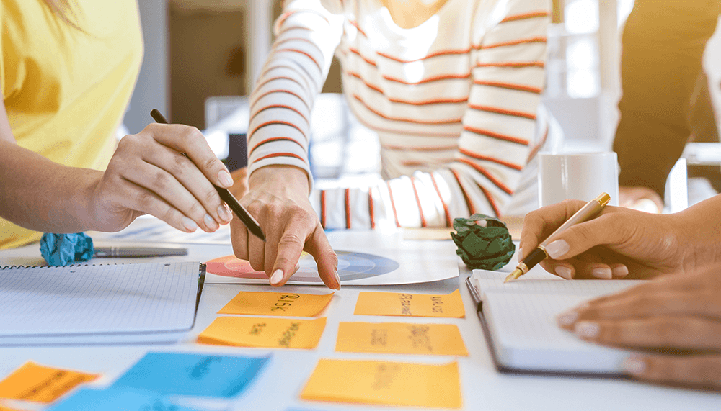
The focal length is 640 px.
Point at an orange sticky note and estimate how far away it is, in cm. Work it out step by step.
Position in the image: (400, 338)
Endpoints: (338, 335), (462, 340)
Apparent size = √((462 - 338)² + (340 - 335)²) = 124 px
Actual size ≈ 7.4 cm
Depth = focal length · actual size / apparent size = 640 · 7.4 / 124 = 38.2 cm
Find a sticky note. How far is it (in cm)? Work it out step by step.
Position in the image: (193, 374)
Endpoints: (115, 381), (259, 371)
Apparent size = √((259 - 115)² + (381 - 371)²) = 144 px
Actual size ≈ 7.5 cm
Depth = focal length · actual size / apparent size = 640 · 7.5 / 144 = 33.3 cm
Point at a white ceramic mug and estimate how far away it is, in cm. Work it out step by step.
Position in the image: (577, 176)
Endpoints: (538, 179), (618, 174)
Apparent size = √((618 - 538)² + (179 - 174)²) = 80 px
Actual size ≈ 8.5 cm
Depth = focal length · actual size / apparent size = 640 · 8.5 / 80 = 68.0 cm
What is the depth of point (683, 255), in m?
0.485
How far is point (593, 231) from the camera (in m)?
0.470
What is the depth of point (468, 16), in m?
0.852
